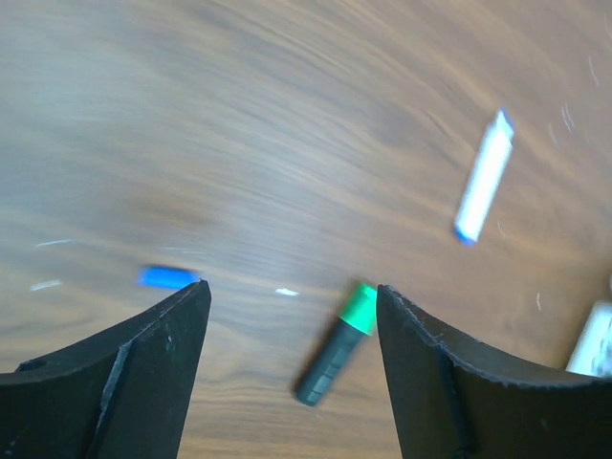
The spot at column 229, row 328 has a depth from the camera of 10 in.
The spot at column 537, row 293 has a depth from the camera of 15 in.
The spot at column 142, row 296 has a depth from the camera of 9 in.
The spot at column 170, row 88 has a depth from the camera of 9 in.
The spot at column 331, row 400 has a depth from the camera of 12 in.
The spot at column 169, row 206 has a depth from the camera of 9 in.
